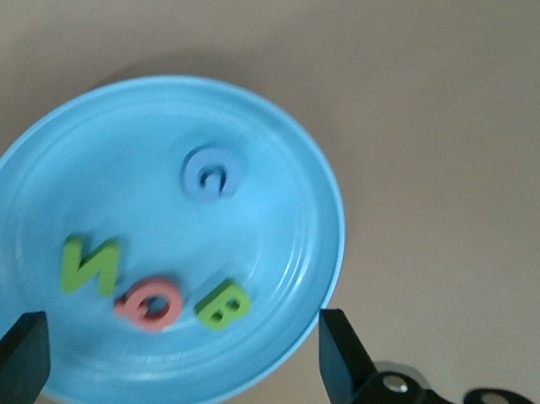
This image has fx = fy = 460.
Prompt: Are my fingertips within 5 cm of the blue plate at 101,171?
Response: No.

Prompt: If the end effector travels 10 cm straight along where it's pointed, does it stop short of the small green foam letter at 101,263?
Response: No.

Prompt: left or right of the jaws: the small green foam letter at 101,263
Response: Left.

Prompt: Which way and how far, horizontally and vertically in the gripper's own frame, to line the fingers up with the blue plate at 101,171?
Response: 4.7 cm to the left / 4.1 cm up.

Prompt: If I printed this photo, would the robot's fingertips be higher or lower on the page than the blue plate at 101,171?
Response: Lower.

